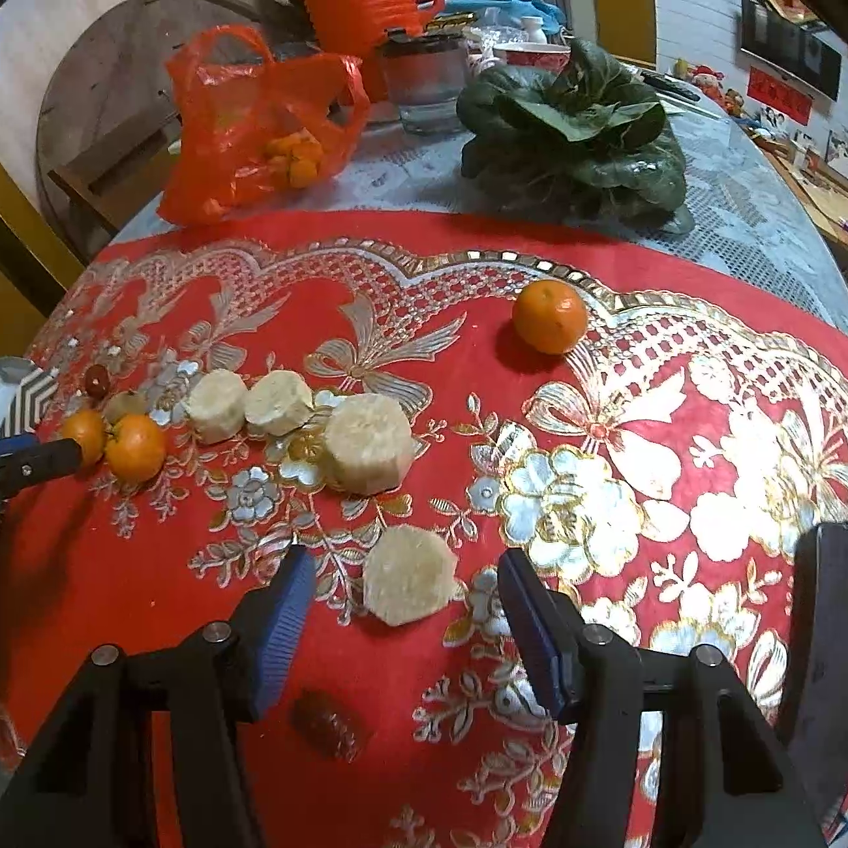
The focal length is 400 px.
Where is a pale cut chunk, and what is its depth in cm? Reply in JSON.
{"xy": [408, 572], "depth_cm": 11.9}
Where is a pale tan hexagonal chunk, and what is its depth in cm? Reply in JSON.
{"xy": [278, 404], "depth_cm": 16.4}
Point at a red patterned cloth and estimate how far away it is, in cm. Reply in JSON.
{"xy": [658, 469], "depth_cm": 13.4}
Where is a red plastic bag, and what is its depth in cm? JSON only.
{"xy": [220, 160], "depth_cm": 20.4}
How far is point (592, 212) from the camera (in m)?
0.196
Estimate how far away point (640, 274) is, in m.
0.178
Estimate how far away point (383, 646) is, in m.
0.129
